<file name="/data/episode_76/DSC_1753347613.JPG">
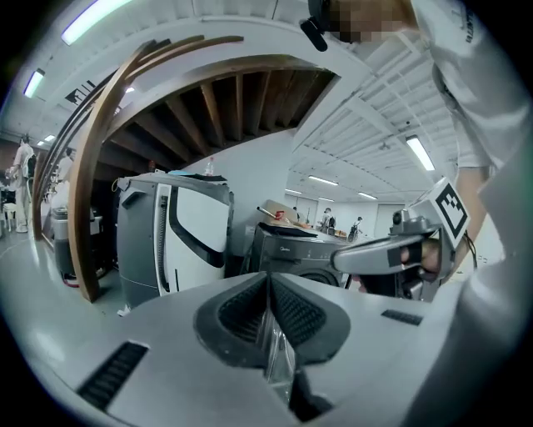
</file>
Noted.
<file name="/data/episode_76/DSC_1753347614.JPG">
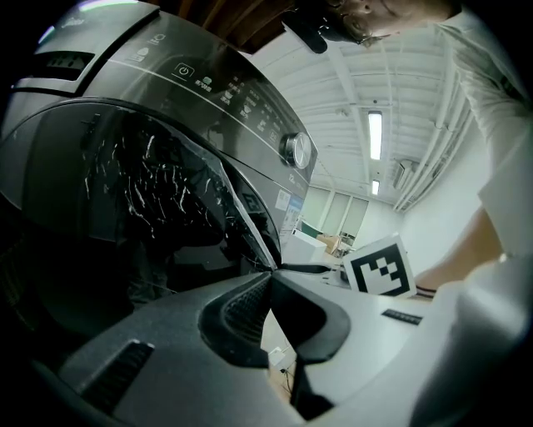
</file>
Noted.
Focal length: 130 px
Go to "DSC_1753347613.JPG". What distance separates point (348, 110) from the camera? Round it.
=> 1.3 metres
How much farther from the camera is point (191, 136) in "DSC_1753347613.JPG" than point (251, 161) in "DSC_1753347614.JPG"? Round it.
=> 0.9 metres
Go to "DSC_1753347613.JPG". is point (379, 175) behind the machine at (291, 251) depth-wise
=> yes
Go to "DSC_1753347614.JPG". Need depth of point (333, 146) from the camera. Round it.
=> 2.8 metres
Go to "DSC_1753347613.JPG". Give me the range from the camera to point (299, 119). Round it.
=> 1.8 metres
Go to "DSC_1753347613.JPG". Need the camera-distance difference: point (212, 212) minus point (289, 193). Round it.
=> -4.8 metres
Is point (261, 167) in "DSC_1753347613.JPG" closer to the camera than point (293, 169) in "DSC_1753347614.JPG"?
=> no
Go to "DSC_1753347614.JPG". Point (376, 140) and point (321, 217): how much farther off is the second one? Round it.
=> 4.0 metres
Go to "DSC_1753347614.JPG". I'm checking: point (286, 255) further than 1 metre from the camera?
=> yes
